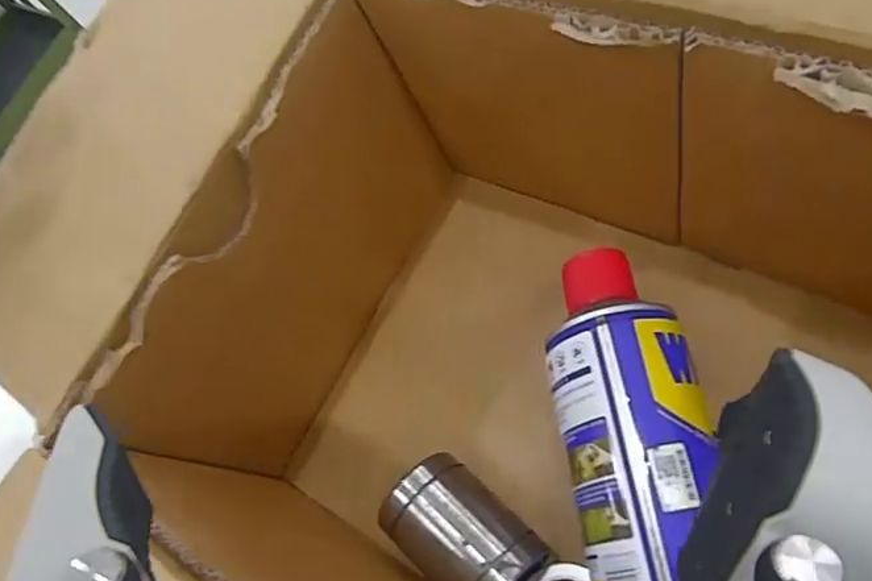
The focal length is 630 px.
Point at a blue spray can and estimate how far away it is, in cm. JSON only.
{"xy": [631, 409], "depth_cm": 25.7}
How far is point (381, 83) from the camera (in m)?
0.305
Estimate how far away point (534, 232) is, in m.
0.366
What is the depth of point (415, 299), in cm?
38.1
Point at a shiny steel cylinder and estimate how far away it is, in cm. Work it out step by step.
Position in the image: (473, 550)
Edge pixels: (423, 574), (497, 500)
Span in pixels = √((497 - 423)² + (574 - 500)²) = 105 px
Physical span ≈ 4.9 cm
Distance = focal length · physical span / span in pixels = 630 · 4.9 / 105 = 29.4 cm
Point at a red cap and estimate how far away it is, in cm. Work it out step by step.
Position in the image: (597, 274)
Edge pixels: (562, 287), (630, 270)
Span in pixels = √((630 - 562)² + (287 - 270)²) = 70 px
Physical span ≈ 3.3 cm
Distance = focal length · physical span / span in pixels = 630 · 3.3 / 70 = 29.7 cm
